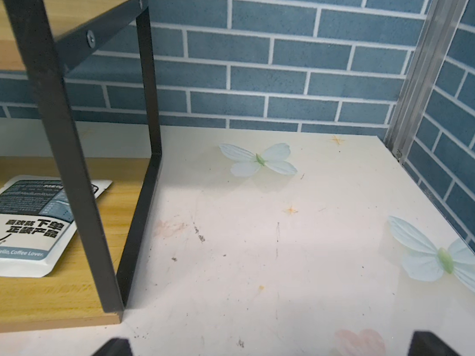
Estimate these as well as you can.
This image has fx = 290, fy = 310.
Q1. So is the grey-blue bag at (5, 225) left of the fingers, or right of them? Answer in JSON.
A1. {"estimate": "left"}

